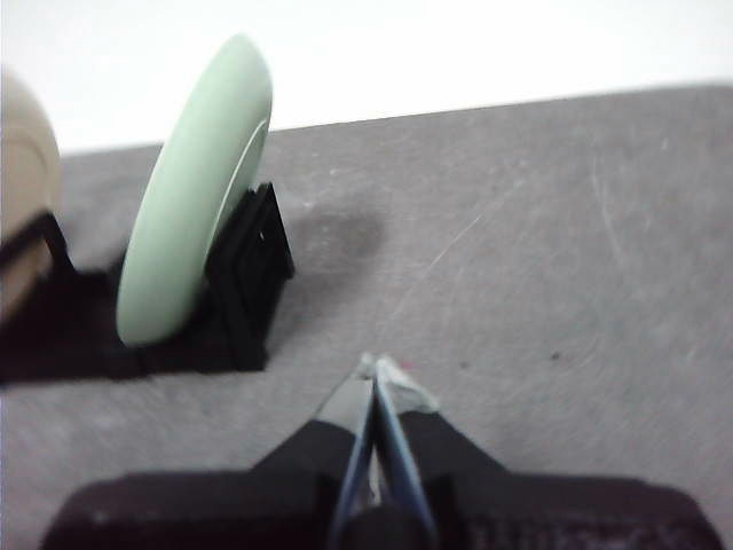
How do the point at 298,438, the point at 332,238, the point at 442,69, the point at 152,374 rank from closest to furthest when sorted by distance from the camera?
the point at 298,438 < the point at 152,374 < the point at 332,238 < the point at 442,69

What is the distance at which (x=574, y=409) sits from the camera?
0.267 meters

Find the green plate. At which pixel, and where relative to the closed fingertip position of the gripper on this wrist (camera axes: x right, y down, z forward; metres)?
[196,189], offset (-0.086, -0.066, 0.114)

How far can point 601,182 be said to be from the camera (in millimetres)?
478

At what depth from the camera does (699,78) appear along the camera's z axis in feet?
2.295

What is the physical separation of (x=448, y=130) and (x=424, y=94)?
0.322 feet

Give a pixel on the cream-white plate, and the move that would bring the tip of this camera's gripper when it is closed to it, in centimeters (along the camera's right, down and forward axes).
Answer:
(25,172), offset (-24.2, -9.6, 22.5)

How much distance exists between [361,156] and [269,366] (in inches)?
14.16

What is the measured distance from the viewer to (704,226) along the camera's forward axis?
0.394m

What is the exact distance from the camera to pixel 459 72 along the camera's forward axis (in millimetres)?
711

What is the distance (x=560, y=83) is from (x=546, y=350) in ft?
1.742

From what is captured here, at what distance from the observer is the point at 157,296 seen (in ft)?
0.859

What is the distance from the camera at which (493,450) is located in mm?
253

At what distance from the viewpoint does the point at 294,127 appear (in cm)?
76.1

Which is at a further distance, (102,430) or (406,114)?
(406,114)

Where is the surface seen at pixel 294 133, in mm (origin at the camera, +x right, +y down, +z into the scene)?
(-116, -200, 739)

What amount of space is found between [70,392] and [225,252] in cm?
14.9

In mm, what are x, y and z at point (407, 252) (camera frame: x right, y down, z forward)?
(26, -17, 422)

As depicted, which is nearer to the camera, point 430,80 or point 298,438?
point 298,438
